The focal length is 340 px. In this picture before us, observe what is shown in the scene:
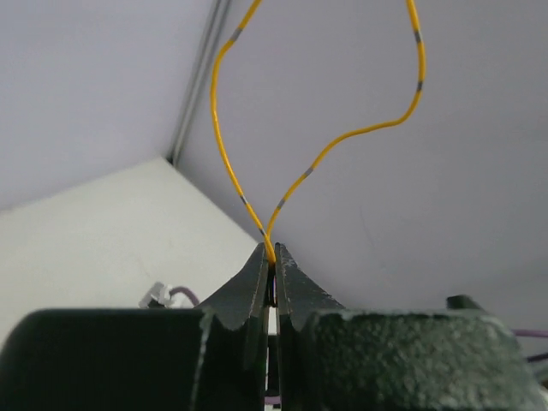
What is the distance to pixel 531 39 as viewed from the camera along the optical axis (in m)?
0.519

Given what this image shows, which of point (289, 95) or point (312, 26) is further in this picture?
point (289, 95)

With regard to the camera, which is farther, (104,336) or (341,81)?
(341,81)

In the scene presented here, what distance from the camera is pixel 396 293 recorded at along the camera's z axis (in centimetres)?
82.9

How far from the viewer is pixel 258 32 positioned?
746mm

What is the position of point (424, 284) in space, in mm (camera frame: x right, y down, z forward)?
(347, 173, 782)

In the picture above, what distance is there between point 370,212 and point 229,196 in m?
0.413

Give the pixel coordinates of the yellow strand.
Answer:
(213, 107)

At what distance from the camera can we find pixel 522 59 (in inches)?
20.97

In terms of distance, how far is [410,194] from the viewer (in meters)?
0.715

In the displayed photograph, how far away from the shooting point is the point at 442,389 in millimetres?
29

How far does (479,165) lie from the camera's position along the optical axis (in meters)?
0.625

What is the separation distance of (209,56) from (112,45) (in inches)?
10.35

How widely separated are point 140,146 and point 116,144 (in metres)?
0.087

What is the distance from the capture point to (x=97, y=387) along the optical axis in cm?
2.9

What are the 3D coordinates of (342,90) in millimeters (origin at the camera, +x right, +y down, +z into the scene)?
(139, -253, 703)

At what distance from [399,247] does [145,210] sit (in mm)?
617

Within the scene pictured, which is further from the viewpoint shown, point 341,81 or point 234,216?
point 234,216
